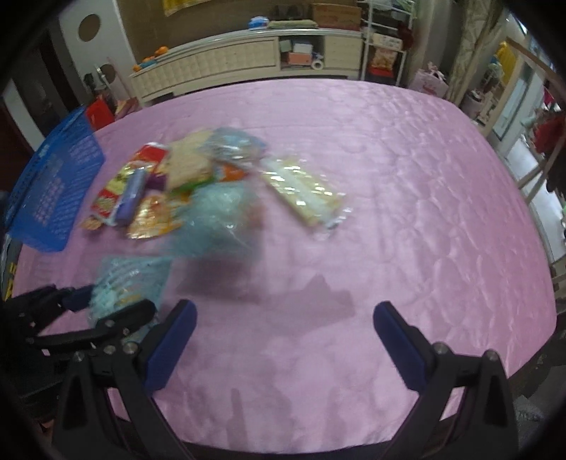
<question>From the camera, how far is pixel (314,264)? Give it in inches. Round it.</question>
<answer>About 7 inches</answer>
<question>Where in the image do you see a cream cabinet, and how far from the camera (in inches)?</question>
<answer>(230,63), 42 inches</answer>
